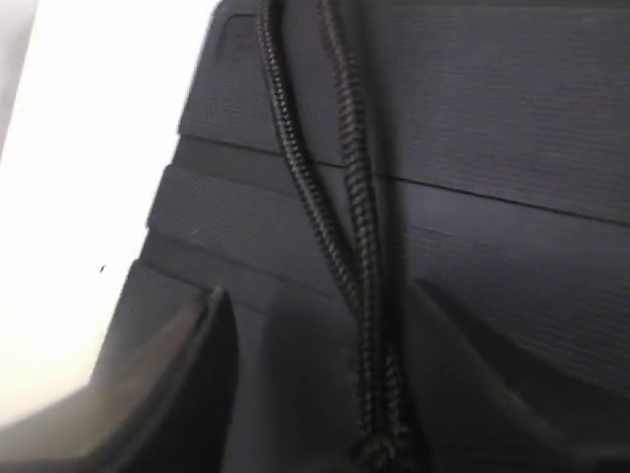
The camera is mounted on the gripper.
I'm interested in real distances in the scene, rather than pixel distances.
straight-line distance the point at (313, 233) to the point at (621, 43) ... 8.5 cm
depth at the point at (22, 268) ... 31.0 cm
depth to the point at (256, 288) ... 14.1 cm
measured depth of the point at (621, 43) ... 10.8 cm
